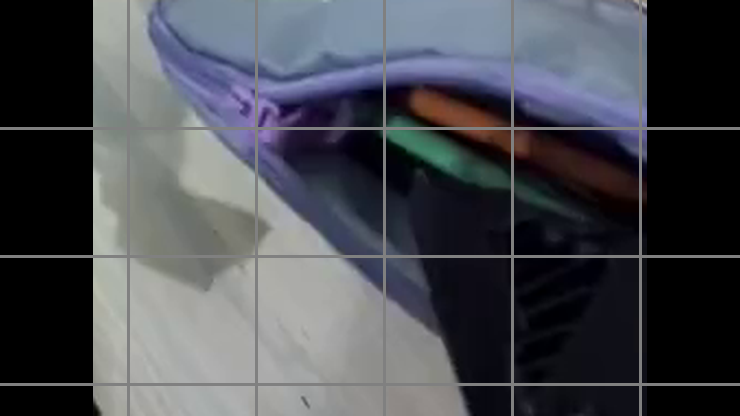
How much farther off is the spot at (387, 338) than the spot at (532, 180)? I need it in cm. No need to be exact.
8
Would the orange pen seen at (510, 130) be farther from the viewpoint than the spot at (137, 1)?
No
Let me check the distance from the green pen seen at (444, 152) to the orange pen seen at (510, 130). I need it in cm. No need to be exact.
2
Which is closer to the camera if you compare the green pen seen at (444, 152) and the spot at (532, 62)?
spot at (532, 62)
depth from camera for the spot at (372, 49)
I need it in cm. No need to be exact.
21
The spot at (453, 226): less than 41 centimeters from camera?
Yes
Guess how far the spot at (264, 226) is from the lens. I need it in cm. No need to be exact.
36
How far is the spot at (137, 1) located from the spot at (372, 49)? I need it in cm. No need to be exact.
20
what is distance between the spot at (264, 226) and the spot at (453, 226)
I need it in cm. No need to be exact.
20
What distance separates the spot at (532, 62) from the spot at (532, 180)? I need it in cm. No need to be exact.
8
